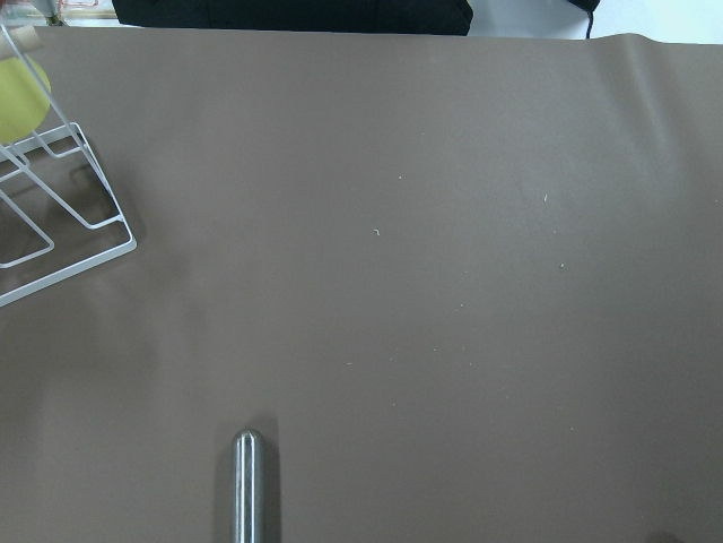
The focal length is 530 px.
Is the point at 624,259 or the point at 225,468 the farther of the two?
the point at 624,259

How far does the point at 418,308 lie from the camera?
46.4 centimetres

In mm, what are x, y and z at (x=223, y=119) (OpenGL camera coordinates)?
(-133, 148, -503)

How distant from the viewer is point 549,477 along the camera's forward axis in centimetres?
42.8

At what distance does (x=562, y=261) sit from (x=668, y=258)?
0.373 feet

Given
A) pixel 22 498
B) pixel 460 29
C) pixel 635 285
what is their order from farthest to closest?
1. pixel 460 29
2. pixel 635 285
3. pixel 22 498

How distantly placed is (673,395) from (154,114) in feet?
1.774

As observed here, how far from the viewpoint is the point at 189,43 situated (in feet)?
1.734

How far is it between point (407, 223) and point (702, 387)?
30.6 cm

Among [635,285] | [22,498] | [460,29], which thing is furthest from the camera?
[460,29]

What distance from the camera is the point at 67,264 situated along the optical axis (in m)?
0.434

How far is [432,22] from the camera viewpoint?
1.894 feet

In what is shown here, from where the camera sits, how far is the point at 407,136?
20.70 inches

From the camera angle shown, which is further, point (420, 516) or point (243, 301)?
point (243, 301)

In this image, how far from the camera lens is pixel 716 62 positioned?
24.56 inches

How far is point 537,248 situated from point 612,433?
17.6 cm

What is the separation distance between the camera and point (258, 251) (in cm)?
46.2

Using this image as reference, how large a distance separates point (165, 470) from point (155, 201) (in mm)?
225

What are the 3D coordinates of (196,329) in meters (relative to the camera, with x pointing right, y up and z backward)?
(-0.136, -0.045, -0.431)

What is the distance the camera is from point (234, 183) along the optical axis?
1.579ft

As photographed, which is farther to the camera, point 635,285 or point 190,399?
point 635,285

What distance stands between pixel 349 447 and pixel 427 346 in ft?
0.349

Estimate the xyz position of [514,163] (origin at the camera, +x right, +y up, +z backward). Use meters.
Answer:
(0.154, 0.112, -0.532)
